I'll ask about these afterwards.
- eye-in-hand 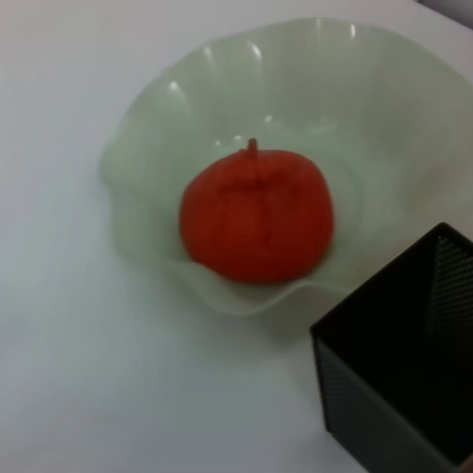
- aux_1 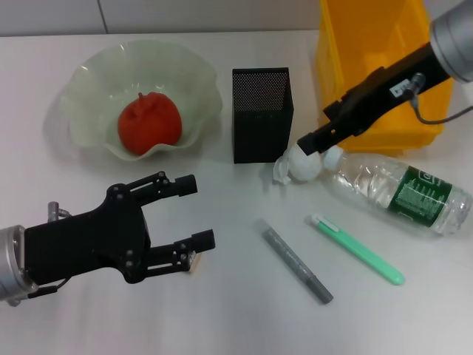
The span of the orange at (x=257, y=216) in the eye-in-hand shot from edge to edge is 3.5 inches.
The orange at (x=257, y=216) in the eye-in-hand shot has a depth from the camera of 14.9 inches.
